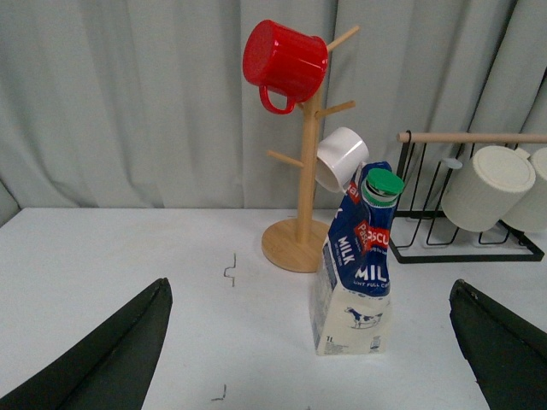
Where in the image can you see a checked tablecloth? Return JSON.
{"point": null}
Compute the norm of the vector from the surface at <438, 120> to the surface at <220, 136>. Measure in metres. Return JSON.
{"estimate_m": 0.334}
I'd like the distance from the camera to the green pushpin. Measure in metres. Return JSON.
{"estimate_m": null}
Give me the depth of the surface at <279, 280>. Measure in metres. Return JSON.
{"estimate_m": 0.471}
Find the milk. Give the pixel, then the depth in metres. Return JSON.
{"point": [355, 283], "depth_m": 0.296}
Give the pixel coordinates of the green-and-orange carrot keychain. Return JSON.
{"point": null}
